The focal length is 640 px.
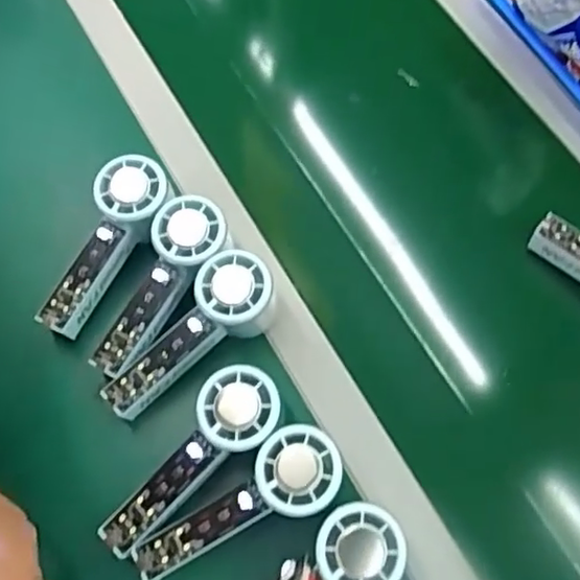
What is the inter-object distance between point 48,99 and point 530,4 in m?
0.46

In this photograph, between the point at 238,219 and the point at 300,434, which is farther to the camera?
the point at 238,219

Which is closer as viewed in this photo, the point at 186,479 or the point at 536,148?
the point at 186,479

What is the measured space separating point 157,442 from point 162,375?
0.07m

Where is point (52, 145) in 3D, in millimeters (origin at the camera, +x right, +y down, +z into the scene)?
(-221, -135, 612)

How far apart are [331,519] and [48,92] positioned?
1.567 feet

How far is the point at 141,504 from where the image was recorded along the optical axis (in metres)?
0.45

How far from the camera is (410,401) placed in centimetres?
104.1

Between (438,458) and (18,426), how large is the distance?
2.259ft

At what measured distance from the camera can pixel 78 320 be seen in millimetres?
516

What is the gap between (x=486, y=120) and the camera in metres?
0.73

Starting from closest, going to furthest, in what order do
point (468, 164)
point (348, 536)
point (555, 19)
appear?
1. point (348, 536)
2. point (555, 19)
3. point (468, 164)

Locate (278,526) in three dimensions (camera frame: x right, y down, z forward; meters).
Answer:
(-0.008, 0.184, 0.502)

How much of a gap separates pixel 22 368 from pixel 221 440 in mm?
194

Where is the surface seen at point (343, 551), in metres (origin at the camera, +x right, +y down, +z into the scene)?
(0.035, 0.168, 0.412)

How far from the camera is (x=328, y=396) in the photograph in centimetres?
52.0

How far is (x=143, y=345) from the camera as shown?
0.49 meters

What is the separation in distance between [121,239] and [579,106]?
44.8cm

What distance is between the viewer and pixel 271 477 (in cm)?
43.5

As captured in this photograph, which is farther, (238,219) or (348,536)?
(238,219)

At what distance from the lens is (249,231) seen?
0.57 metres

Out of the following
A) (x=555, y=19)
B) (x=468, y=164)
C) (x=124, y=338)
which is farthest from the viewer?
(x=468, y=164)

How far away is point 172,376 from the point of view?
49.3 cm
